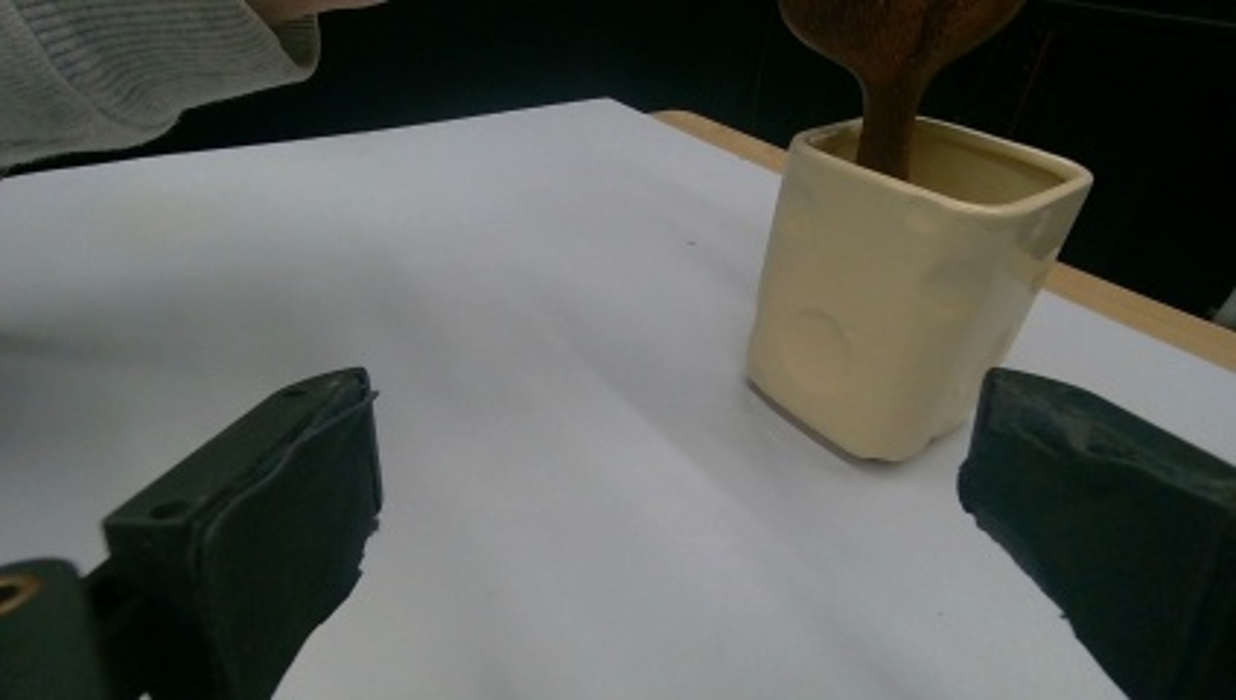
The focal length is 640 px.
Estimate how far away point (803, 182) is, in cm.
21.7
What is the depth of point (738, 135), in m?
0.632
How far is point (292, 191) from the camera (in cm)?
42.3
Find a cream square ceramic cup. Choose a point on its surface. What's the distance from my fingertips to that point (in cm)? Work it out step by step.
Where the fingertips would meet: at (666, 386), depth ≈ 11.2 cm
Cream square ceramic cup: at (905, 290), depth ≈ 20.0 cm
Forward = object depth − fingertip depth = 20.0 − 11.2 = 8.8 cm
Right of the fingertips ≈ 8.2 cm
Down from the fingertips ≈ -2.5 cm
Distance = √(forward² + right² + down²) = √(8.8² + 8.2² + (-2.5)²) = 12.3 cm
